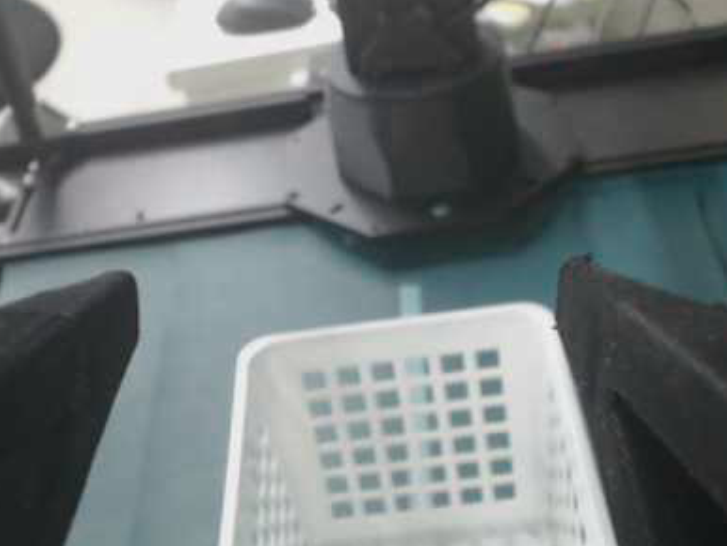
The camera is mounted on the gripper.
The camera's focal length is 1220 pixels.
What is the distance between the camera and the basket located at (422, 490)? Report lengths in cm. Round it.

58 cm

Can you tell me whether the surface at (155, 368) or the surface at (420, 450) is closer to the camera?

The surface at (420, 450)

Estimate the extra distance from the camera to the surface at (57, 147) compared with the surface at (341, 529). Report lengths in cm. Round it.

37 cm

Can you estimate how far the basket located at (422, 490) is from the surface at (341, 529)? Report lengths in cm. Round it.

4 cm

